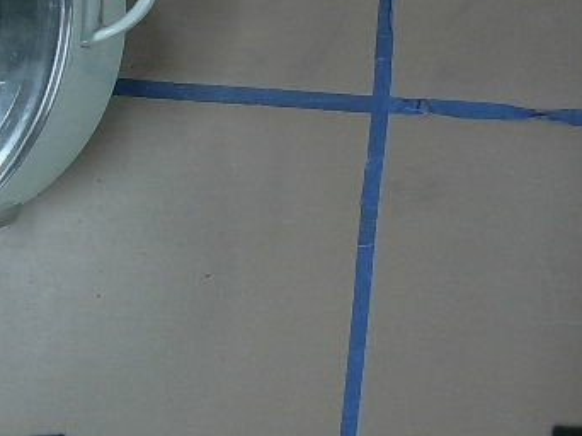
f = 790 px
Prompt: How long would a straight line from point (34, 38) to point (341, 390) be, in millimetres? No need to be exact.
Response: 282

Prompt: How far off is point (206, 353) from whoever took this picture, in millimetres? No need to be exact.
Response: 483

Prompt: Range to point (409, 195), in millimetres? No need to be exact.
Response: 468

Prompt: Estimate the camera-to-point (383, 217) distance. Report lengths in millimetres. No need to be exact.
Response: 470

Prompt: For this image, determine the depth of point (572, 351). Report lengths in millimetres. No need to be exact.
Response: 490

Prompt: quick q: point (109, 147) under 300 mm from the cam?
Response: No.

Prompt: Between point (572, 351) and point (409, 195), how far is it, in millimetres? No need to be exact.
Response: 137

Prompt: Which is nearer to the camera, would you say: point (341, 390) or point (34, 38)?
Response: point (34, 38)

